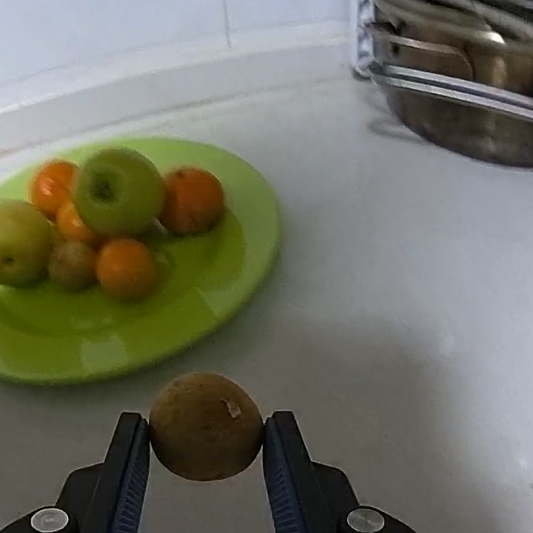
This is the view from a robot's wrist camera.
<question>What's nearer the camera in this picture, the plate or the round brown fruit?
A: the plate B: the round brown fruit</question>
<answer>B</answer>
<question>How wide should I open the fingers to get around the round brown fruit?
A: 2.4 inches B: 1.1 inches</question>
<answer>B</answer>
